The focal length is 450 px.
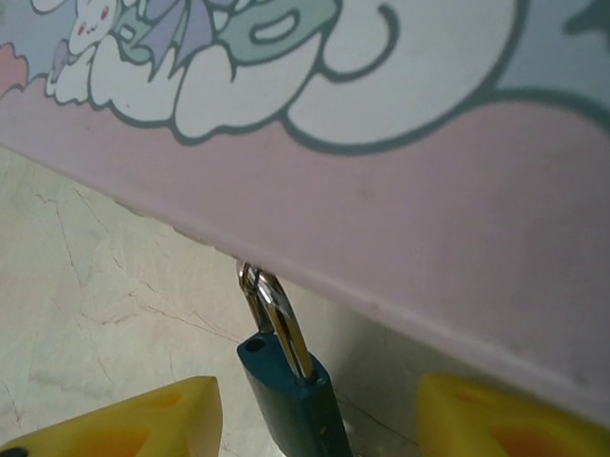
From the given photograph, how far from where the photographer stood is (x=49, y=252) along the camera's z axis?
0.725ft

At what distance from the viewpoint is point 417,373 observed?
0.102 metres

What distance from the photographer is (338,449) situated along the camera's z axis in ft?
0.310

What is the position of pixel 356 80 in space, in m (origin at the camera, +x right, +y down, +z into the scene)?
(0.004, -0.012, 0.036)

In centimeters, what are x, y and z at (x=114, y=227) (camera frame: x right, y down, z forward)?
(-8.1, 0.0, 19.2)

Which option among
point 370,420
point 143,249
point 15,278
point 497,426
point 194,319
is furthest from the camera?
point 15,278

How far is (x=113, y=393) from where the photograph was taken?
0.165 meters

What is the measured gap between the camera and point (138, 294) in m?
0.170

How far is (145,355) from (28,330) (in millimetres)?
94

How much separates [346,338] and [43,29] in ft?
0.304

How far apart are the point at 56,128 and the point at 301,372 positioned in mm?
59

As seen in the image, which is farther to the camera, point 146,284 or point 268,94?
point 146,284

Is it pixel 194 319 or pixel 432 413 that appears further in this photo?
pixel 194 319

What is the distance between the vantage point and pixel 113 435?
0.072 m

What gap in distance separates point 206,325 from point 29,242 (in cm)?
14.9

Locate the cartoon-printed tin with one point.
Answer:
[407,181]

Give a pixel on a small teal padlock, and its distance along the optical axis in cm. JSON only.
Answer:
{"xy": [298, 405], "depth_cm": 8.6}

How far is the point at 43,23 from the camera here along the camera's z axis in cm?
8.2

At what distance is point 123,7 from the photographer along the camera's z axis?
6.4 cm
